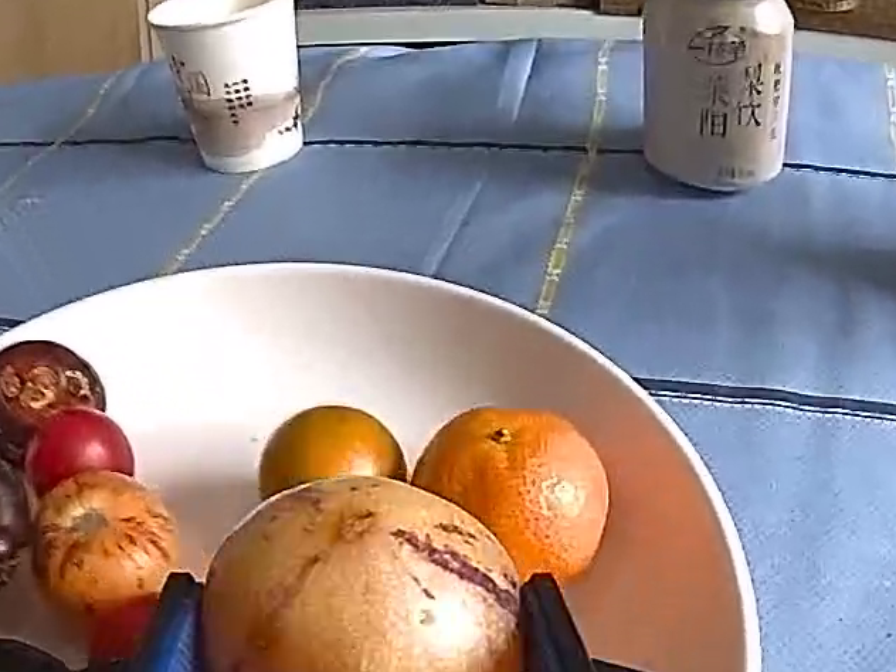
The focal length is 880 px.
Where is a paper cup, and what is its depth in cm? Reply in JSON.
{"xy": [237, 74], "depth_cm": 38.6}
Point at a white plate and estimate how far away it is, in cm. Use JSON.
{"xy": [688, 546], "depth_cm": 18.3}
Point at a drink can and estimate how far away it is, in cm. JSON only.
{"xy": [719, 74], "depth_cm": 31.2}
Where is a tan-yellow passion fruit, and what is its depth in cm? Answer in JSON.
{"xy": [362, 624], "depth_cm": 10.5}
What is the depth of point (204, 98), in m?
0.396
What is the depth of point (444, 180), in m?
0.386
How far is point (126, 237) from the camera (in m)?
0.390
